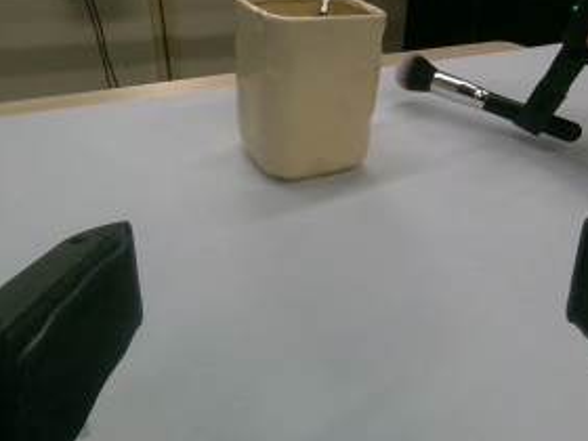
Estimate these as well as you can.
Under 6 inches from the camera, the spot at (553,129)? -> No
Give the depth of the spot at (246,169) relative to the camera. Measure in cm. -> 32.9 centimeters or so.
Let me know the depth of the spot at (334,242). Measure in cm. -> Roughly 26.5 centimeters.
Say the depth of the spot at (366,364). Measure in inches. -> I'd say 7.8 inches.
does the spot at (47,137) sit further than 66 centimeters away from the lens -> No
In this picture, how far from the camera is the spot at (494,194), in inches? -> 12.3 inches, roughly.
